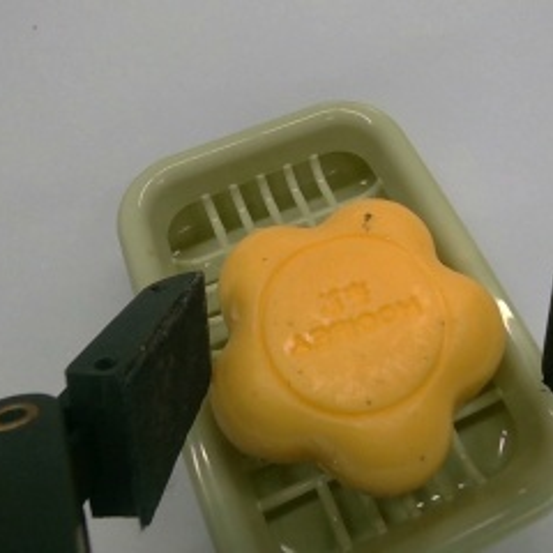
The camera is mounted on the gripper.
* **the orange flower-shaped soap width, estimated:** 2.3 inches.
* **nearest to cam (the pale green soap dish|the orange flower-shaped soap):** The orange flower-shaped soap.
